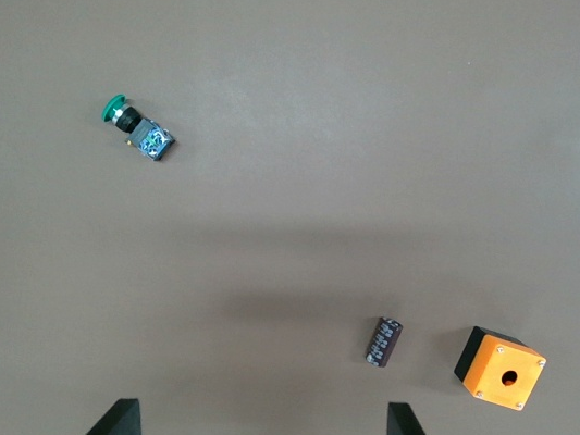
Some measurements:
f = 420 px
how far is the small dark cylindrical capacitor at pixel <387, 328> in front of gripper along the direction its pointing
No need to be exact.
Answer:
15 in
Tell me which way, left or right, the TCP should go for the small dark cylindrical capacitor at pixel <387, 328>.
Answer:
Right
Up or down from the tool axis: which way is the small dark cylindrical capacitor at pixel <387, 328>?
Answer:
Down
